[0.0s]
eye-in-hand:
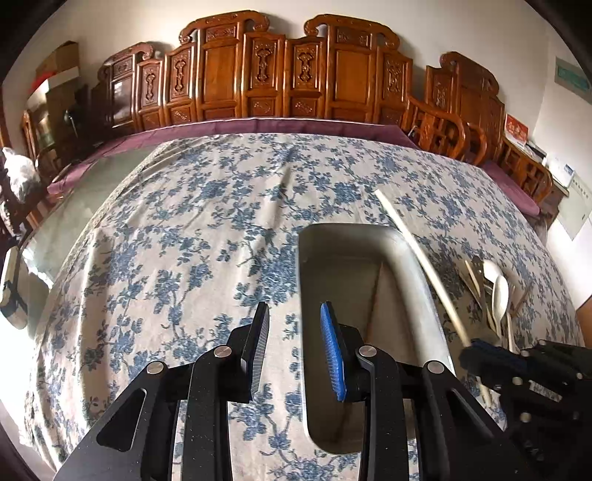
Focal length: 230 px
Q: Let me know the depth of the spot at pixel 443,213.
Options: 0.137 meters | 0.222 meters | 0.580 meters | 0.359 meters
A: 0.359 meters
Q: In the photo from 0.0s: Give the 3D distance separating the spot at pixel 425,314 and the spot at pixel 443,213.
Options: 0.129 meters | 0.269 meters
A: 0.269 meters
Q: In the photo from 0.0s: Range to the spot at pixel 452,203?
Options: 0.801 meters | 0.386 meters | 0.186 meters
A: 0.386 meters
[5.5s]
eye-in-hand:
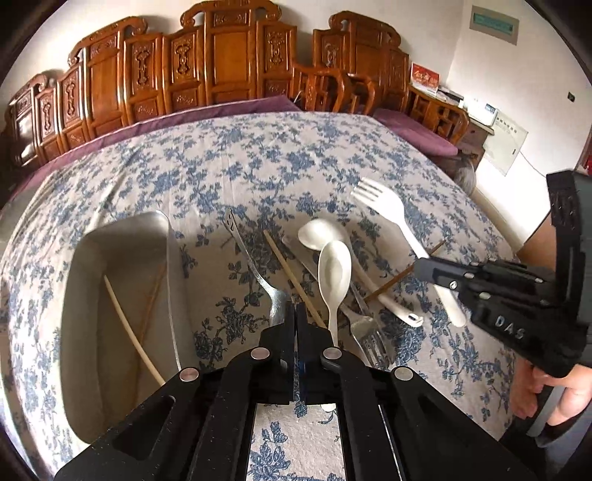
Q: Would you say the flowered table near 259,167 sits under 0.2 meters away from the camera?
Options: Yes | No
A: No
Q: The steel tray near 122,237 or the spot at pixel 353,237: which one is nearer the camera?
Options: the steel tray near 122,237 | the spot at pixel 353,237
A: the steel tray near 122,237
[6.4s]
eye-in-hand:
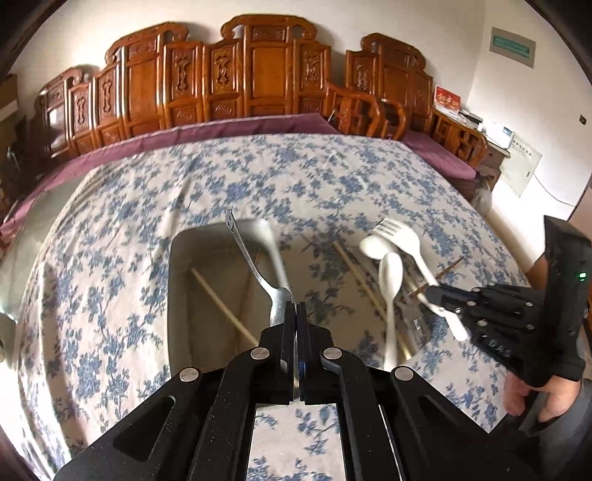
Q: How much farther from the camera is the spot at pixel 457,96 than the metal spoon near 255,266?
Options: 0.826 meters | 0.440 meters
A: 0.826 meters
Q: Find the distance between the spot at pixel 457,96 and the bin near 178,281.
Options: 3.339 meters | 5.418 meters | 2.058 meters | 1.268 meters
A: 2.058 meters
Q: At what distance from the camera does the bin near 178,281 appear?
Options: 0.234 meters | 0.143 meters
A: 0.234 meters
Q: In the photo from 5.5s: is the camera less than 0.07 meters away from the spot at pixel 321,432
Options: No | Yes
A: No
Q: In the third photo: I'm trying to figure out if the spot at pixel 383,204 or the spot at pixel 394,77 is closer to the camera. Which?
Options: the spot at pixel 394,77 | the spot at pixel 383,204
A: the spot at pixel 383,204
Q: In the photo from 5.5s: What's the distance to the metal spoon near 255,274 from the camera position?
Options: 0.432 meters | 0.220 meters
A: 0.220 meters
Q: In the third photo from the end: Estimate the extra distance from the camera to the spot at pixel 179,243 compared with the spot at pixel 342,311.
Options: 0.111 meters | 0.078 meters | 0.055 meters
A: 0.055 meters
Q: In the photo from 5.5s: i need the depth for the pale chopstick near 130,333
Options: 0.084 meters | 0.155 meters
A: 0.155 meters
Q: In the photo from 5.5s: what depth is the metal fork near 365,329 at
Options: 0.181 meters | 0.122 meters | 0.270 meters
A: 0.181 meters
